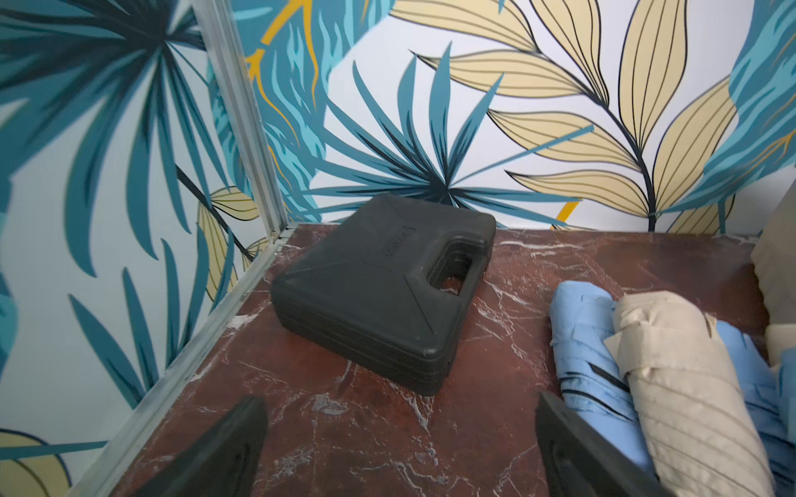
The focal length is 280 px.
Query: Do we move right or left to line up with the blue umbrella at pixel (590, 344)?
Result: right
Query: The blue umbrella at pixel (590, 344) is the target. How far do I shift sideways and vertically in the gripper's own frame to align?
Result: right: 16.7cm, down: 9.1cm
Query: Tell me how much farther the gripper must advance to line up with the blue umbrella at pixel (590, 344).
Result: 11.7cm
